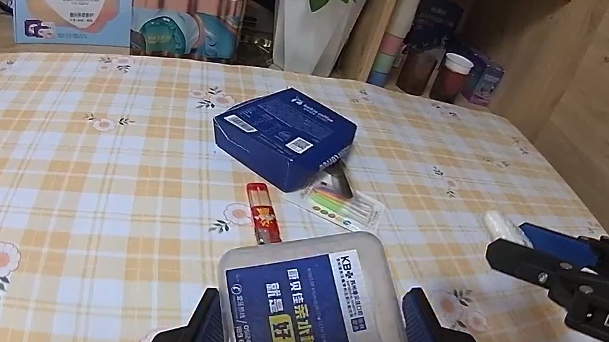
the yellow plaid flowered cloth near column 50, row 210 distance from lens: 13in
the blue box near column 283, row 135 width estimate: 5in
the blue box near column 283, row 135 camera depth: 18in
